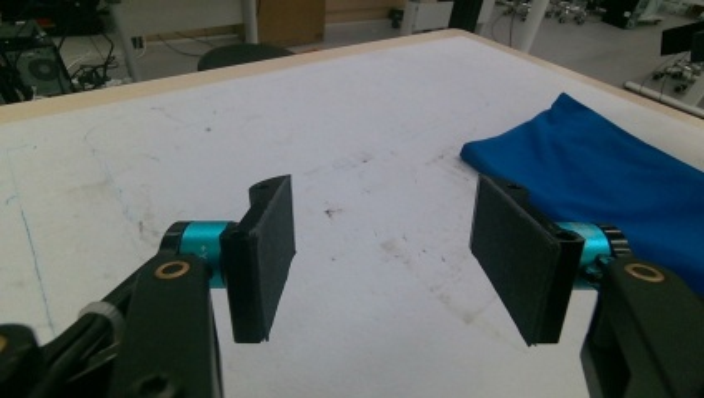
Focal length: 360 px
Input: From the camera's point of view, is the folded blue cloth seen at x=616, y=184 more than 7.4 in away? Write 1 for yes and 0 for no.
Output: 1
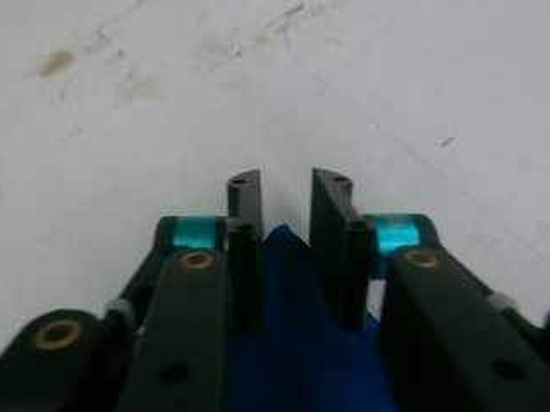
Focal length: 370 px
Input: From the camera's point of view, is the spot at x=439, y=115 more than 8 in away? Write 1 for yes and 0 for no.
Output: 0
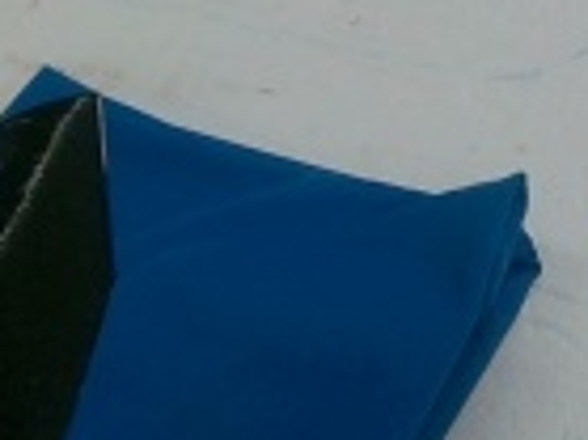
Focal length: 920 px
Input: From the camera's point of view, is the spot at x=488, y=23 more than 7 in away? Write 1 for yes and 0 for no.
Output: 1
